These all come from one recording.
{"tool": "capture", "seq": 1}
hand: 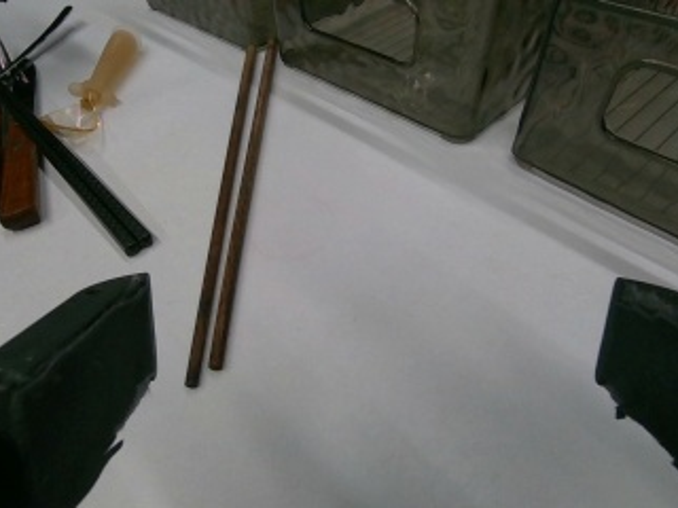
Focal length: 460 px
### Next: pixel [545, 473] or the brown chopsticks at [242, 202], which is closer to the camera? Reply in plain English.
Between pixel [545, 473] and the brown chopsticks at [242, 202], the lens is nearest to pixel [545, 473].

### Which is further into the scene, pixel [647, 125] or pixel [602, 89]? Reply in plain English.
Comparing pixel [647, 125] with pixel [602, 89], the object at greater depth is pixel [647, 125].

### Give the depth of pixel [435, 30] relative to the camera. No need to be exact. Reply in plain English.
The picture puts pixel [435, 30] at a depth of 0.21 metres.

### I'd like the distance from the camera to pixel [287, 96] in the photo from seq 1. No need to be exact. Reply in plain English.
The distance from the camera to pixel [287, 96] in the photo from seq 1 comes out to 0.28 metres.

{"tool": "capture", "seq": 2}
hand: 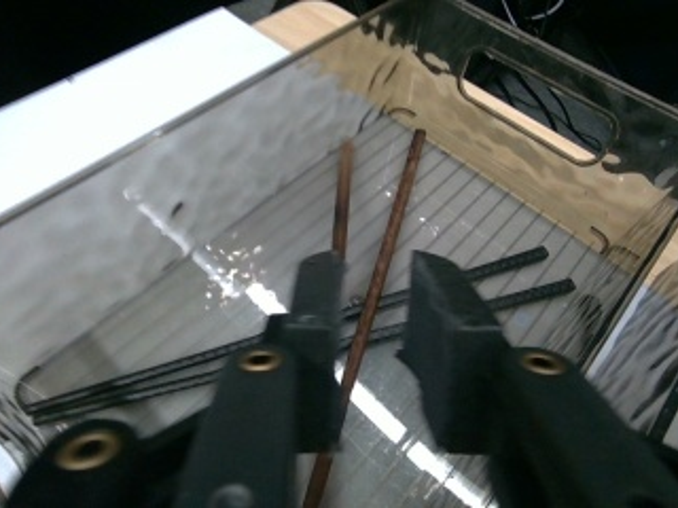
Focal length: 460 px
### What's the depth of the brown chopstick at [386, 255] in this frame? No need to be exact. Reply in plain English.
Measured from the camera, the brown chopstick at [386, 255] is 0.23 metres away.

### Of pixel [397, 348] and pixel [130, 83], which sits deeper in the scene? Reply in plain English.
In terms of distance to the camera, between pixel [397, 348] and pixel [130, 83] the larger belongs to pixel [130, 83].

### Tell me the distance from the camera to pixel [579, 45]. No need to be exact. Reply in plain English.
Pixel [579, 45] appears at a camera distance of 1.33 metres.

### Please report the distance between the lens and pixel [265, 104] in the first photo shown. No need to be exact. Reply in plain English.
The camera sees pixel [265, 104] in the first photo shown at a depth of 0.27 metres.

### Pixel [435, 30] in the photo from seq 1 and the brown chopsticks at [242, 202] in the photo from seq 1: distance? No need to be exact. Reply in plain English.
The segment joining pixel [435, 30] in the photo from seq 1 and the brown chopsticks at [242, 202] in the photo from seq 1 has a length of 0.12 metres.

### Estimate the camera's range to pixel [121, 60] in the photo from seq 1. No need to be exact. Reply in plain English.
Pixel [121, 60] in the photo from seq 1 is at a depth of 0.31 metres.

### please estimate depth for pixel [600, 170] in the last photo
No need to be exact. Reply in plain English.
The estimated depth of pixel [600, 170] in the last photo from the camera is 0.23 metres.

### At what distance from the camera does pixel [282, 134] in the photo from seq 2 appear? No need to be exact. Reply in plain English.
In camera coordinates, pixel [282, 134] in the photo from seq 2 has a depth of 0.22 metres.

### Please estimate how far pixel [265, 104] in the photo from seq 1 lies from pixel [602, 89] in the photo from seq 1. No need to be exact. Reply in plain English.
Taking depth into account, pixel [265, 104] in the photo from seq 1 and pixel [602, 89] in the photo from seq 1 are 0.17 metres apart.

